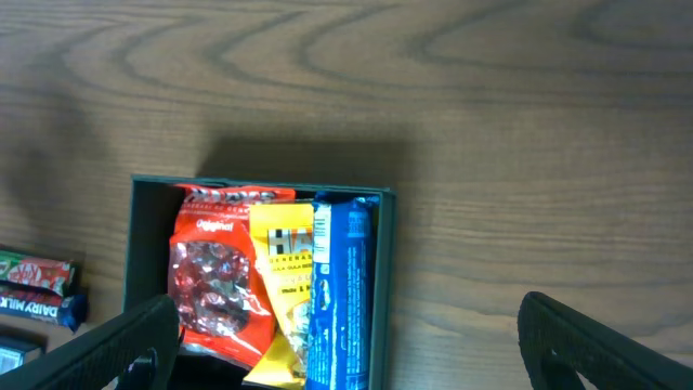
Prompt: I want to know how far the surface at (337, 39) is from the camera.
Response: about 32.3 centimeters

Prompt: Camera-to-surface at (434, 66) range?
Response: about 30.4 centimeters

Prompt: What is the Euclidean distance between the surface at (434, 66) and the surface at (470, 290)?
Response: about 19.3 centimeters

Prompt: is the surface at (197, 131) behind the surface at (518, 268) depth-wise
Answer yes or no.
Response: yes

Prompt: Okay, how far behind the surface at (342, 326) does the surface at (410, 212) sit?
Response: about 7.0 centimeters

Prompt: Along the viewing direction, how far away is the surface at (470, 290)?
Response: about 29.0 centimeters

